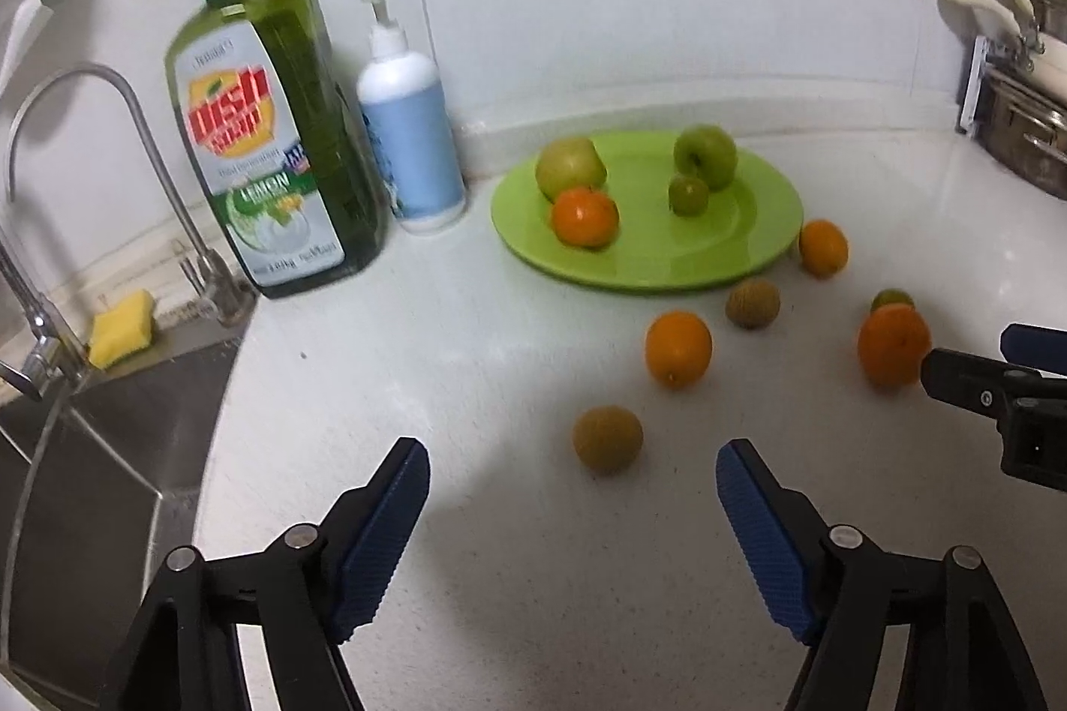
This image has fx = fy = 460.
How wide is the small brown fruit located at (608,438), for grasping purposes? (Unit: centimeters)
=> approximately 2.8 cm
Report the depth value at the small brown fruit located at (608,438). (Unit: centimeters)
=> approximately 17.2 cm
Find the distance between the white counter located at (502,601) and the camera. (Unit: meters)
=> approximately 0.147 m
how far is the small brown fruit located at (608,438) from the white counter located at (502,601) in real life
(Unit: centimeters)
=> approximately 7.5 cm
